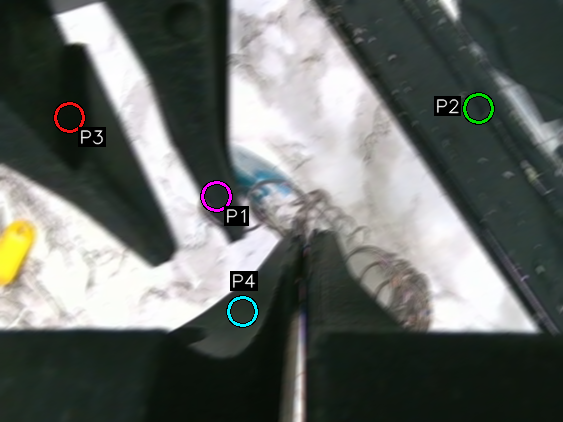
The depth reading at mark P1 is 13 cm.
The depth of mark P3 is 12 cm.
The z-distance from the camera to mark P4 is 9 cm.
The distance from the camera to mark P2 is 32 cm.
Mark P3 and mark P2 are 27 cm apart.
